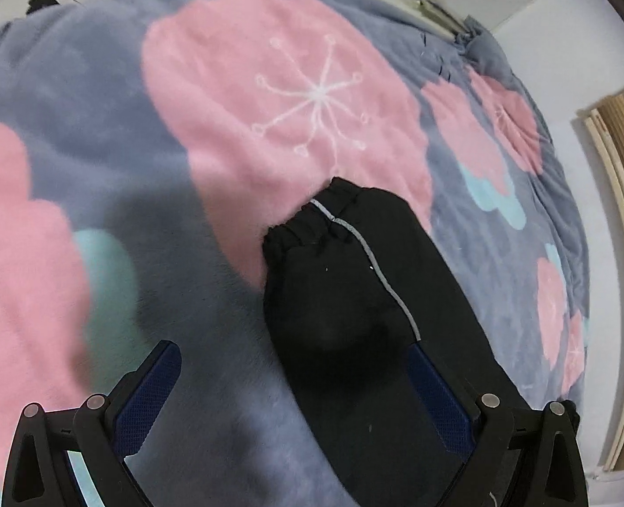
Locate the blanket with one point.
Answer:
(81,117)

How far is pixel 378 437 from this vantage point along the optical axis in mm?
118

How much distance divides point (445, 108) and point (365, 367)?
12.50 inches

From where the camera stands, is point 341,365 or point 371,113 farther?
point 371,113

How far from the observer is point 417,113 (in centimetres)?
23.7

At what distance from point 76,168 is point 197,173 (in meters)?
0.063

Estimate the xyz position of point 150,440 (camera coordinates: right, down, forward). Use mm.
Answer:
(-67, 78, 80)

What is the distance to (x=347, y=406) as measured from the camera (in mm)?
118

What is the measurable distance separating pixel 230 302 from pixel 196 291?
1.6cm

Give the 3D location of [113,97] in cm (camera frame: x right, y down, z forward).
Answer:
(-10.2, -8.4, 9.7)

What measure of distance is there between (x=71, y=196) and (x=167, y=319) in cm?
7.3

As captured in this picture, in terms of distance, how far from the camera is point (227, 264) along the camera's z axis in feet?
0.386

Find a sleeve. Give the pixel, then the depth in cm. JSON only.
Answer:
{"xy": [345, 279], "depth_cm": 12.6}

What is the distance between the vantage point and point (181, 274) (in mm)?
107

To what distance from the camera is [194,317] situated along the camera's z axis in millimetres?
105

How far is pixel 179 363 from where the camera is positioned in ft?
0.308

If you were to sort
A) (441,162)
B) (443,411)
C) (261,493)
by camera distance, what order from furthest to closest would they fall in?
(441,162), (261,493), (443,411)

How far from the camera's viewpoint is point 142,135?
107mm

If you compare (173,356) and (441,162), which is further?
(441,162)
